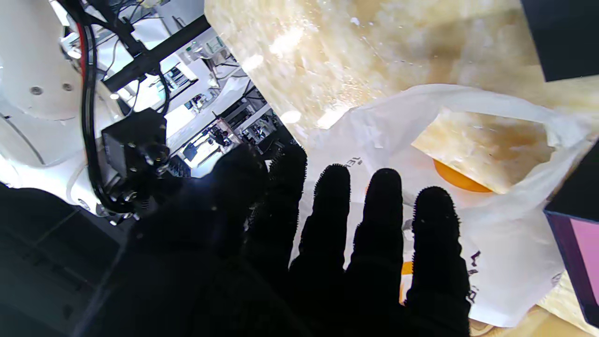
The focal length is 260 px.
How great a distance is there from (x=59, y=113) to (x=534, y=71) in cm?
34.8

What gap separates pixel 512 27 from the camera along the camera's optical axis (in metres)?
0.169

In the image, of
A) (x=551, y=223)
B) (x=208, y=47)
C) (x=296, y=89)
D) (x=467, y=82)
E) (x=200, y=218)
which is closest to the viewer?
(x=200, y=218)

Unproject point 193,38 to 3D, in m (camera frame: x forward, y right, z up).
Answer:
(0.709, -0.287, 0.374)

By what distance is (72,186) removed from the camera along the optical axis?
0.635 ft

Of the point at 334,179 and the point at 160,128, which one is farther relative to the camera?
the point at 160,128

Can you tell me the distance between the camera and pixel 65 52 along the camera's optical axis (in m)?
0.191

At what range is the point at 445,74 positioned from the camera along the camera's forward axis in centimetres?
23.4

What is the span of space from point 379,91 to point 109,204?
0.309m

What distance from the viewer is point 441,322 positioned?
0.293ft

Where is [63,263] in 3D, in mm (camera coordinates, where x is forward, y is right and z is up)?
(3272, -3028, -1175)

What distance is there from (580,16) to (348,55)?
0.226 m

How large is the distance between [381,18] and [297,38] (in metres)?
0.174

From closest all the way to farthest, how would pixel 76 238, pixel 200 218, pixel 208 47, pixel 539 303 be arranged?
1. pixel 200 218
2. pixel 539 303
3. pixel 208 47
4. pixel 76 238

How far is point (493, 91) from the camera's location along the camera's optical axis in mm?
210

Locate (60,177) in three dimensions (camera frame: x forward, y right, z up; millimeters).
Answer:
(190, -179, -3)

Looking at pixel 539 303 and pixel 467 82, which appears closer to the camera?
pixel 467 82

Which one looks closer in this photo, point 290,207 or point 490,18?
point 290,207

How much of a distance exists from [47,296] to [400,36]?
437.9cm

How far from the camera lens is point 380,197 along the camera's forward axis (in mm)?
120

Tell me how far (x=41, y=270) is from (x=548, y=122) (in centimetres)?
449.0

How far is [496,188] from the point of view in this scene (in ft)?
0.925

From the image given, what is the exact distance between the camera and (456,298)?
0.320 ft
